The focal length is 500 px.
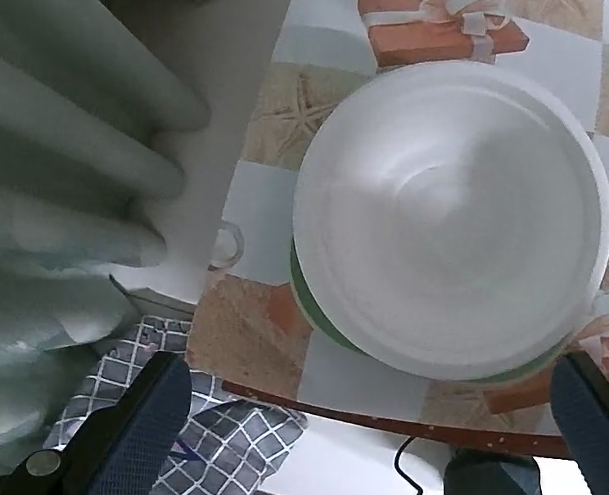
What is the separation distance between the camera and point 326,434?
2.607 feet

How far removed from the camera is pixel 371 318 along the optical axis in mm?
196

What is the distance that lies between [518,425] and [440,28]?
0.226 meters

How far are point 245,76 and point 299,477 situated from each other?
722mm

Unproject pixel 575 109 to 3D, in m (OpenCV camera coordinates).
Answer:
(0.150, -0.077, 0.244)

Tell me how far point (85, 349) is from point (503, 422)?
710 millimetres

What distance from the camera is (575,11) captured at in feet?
0.812

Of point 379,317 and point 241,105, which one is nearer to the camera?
point 379,317

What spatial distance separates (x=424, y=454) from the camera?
0.758 meters

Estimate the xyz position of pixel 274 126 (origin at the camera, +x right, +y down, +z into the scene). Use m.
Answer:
(-0.017, -0.067, 0.276)

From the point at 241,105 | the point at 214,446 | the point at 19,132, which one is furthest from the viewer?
the point at 241,105

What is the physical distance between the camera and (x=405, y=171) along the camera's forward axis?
0.216m

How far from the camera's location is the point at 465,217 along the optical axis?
0.211 meters

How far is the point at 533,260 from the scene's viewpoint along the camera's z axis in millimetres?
195

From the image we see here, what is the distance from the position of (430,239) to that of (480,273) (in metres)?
0.026

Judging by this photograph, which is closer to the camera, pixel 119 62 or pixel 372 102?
pixel 372 102

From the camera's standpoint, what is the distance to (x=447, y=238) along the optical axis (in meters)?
0.212

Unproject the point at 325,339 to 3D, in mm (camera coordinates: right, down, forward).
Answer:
(10, 48, 260)

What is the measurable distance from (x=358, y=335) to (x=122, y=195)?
793 mm

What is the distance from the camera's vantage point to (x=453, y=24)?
261 millimetres

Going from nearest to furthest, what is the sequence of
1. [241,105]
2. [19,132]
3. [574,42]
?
[574,42]
[19,132]
[241,105]

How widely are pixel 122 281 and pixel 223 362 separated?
0.728 m

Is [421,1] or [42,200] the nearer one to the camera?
[421,1]
